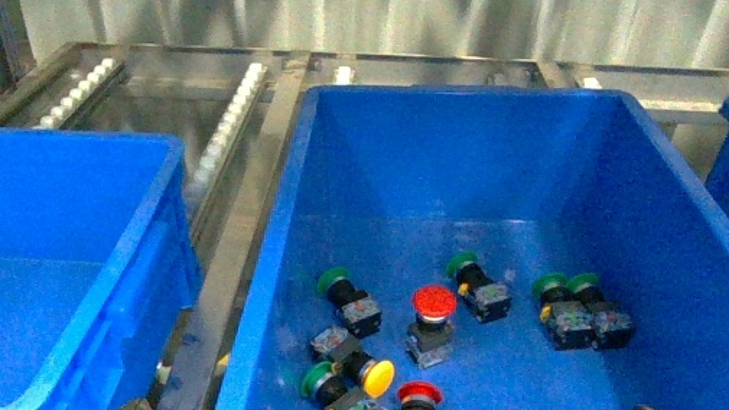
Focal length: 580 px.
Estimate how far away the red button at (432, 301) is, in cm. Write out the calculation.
True size ≈ 3.8 cm
Endpoints: (413, 301), (455, 301)
Size in pixels = 455 - 413 = 42 px
Distance from the camera = focal length * true size / size in pixels = 580 * 3.8 / 42 = 52.5 cm
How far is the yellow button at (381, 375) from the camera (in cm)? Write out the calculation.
True size ≈ 3.4 cm
Endpoints: (365, 391), (392, 365)
Size in pixels = sqrt((392 - 365)^2 + (391 - 365)^2) = 37 px
Distance from the camera = focal length * true size / size in pixels = 580 * 3.4 / 37 = 53.3 cm
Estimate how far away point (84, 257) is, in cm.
63.6
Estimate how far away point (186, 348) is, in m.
0.523
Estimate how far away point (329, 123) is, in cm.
66.4
